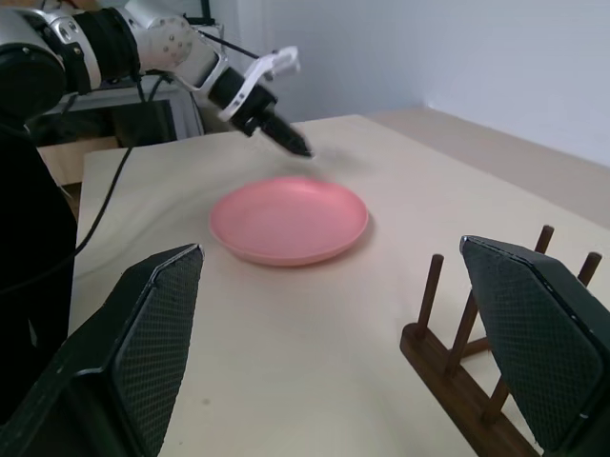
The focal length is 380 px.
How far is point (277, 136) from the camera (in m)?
0.496
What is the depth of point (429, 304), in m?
0.262
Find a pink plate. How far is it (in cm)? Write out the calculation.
Position in the image: (282, 221)
Opposite edges: (210, 221), (367, 221)
Span in the image = 367 - 210 = 157 px
Real span: about 17.6 cm
Depth = focal length * real span / span in the image = 380 * 17.6 / 157 = 42.6 cm
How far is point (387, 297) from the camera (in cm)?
34.1
